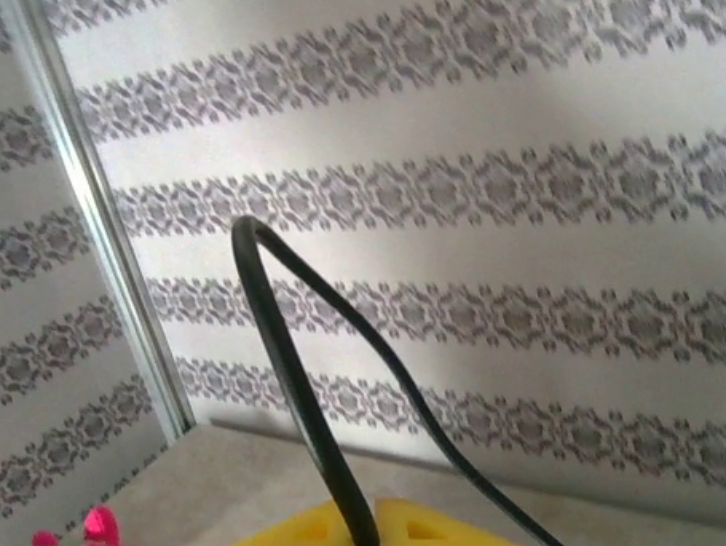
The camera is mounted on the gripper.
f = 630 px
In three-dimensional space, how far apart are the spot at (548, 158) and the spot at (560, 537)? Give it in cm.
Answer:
37.6cm
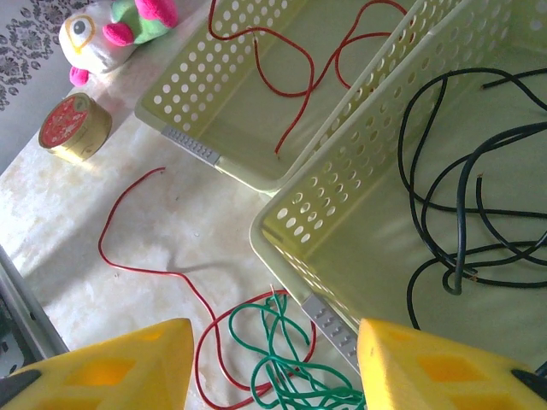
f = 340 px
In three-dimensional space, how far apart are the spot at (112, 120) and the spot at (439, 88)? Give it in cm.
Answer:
43.8cm
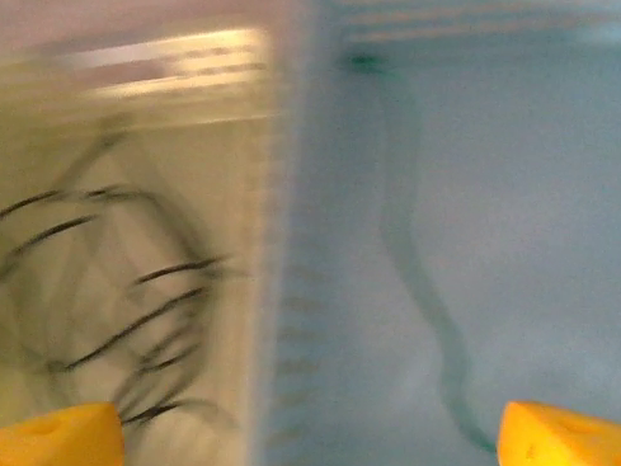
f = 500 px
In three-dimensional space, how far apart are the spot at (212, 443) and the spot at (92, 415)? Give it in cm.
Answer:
22.0cm
